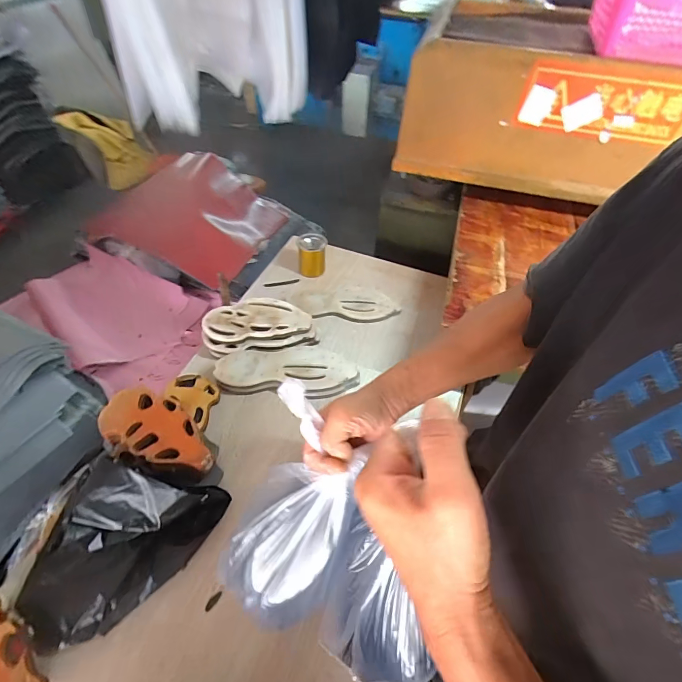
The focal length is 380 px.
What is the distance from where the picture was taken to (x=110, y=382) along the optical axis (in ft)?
4.606

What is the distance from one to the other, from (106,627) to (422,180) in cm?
114.0

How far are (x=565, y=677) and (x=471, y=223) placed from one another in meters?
0.908

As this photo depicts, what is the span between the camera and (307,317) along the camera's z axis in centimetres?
84.9

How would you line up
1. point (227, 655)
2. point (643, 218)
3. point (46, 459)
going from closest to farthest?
1. point (643, 218)
2. point (227, 655)
3. point (46, 459)

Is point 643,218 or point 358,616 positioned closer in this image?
point 643,218

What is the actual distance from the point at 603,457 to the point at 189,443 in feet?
1.814

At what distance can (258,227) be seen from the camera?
1.802m

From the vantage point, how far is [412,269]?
1.056m

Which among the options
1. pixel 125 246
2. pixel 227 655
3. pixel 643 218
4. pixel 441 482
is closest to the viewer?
pixel 441 482

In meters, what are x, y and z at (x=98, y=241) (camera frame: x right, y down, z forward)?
(-1.119, -0.457, 1.764)

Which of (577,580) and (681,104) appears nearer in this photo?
(577,580)

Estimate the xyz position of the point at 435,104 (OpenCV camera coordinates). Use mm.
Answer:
(201, -505, 817)

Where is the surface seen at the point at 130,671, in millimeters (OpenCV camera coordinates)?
(-278, 437, 506)

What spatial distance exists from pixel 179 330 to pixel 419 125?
1216 millimetres

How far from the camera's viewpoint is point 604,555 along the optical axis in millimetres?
214

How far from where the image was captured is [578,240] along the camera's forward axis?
31.5 centimetres

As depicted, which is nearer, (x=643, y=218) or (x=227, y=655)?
(x=643, y=218)

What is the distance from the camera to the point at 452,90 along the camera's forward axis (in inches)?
31.29

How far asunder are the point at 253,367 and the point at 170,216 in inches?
53.43

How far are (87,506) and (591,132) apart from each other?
116.7 centimetres

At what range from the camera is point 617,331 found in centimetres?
23.5

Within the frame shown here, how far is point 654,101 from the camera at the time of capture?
30.29 inches
